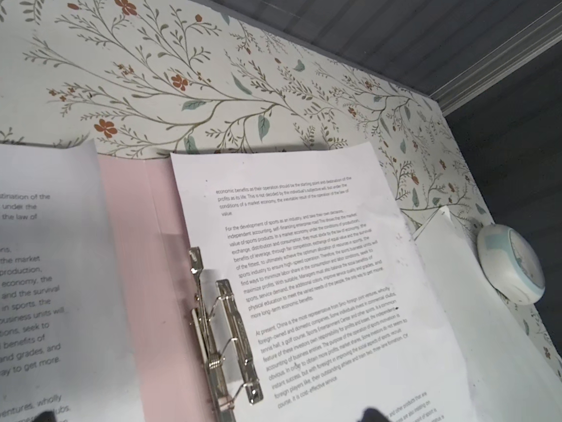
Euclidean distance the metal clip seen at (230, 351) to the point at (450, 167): 531 millimeters
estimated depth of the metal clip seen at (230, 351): 204 millimeters
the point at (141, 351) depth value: 171 millimeters
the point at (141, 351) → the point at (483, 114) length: 768 millimeters
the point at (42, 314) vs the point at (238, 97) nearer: The point at (42, 314)
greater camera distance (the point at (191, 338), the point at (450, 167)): The point at (450, 167)
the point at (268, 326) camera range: 233 millimeters
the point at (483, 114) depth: 748 millimeters
